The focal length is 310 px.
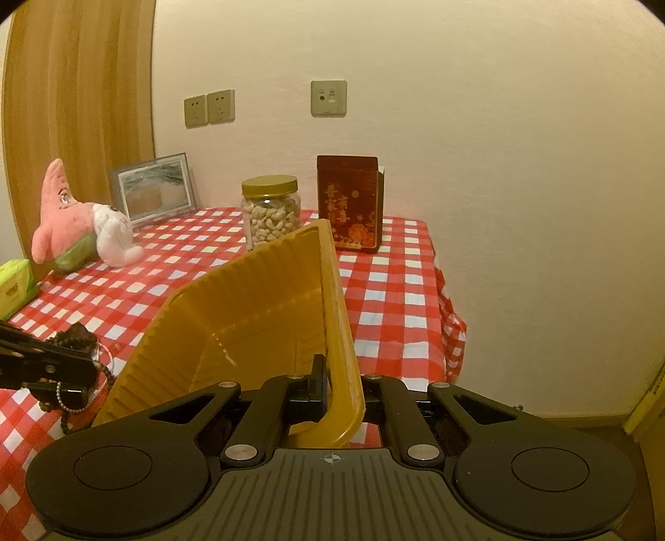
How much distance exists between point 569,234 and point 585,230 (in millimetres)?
57

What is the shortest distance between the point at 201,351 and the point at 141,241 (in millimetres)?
487

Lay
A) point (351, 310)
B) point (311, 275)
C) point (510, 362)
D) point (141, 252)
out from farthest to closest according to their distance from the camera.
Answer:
point (510, 362) > point (141, 252) > point (351, 310) > point (311, 275)

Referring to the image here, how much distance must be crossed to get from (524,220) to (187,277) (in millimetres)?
751

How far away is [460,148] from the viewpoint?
2.021ft

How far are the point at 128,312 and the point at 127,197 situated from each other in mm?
441

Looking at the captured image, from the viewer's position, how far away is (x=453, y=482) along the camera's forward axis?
0.047 m

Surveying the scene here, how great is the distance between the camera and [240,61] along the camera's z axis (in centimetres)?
61.4

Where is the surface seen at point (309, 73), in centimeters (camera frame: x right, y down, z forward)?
(-5.4, -50.7, 60.5)

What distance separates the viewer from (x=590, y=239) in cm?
61.2

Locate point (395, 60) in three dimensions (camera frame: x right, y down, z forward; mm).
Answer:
(141, -509, 550)

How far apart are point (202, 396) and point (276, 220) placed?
0.419 meters

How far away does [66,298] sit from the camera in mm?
412

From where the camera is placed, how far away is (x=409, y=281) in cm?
45.5

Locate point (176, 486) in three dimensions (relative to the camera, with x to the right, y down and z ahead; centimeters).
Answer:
(-2.8, 3.6, 4.3)

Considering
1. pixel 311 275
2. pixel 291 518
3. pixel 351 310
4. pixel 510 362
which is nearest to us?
pixel 291 518

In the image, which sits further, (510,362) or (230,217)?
(510,362)

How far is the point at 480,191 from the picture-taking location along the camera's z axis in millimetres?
650

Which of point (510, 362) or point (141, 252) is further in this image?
point (510, 362)

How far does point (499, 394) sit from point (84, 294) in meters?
1.189

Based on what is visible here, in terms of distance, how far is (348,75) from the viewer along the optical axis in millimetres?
590

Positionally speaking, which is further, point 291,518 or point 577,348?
point 577,348

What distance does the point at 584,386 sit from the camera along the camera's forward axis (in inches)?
32.45
